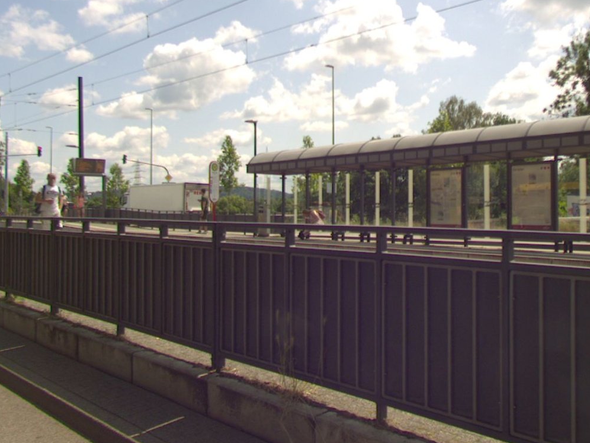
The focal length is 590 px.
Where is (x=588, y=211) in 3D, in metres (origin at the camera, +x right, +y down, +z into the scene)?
(7.36, -0.23, 14.19)

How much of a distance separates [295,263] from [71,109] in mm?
24423

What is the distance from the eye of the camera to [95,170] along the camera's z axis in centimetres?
3418

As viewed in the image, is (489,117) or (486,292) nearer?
(486,292)

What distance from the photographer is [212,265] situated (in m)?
16.3

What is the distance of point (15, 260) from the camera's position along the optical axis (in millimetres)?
6955

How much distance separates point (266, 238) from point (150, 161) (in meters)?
47.2

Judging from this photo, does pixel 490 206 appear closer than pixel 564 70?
Yes

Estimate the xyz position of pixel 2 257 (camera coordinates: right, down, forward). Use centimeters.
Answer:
(-339, 39, 728)

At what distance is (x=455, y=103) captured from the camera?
225 ft

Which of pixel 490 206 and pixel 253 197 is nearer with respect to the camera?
pixel 490 206

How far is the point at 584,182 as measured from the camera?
46.9 feet

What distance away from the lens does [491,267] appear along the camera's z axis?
41.8ft

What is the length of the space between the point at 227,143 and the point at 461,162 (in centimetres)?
4346

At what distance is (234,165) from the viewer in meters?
58.1

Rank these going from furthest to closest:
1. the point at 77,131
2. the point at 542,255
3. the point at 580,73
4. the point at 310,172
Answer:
the point at 580,73 > the point at 77,131 > the point at 310,172 > the point at 542,255

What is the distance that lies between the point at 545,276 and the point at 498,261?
111 cm

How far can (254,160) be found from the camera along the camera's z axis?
22050mm

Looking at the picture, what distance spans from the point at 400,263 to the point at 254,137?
1127 centimetres

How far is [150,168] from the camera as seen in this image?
220 feet

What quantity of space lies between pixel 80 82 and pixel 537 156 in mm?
28965

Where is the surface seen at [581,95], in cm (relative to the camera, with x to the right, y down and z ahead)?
(2245, -960, 4409)

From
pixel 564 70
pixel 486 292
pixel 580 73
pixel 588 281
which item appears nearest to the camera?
pixel 486 292
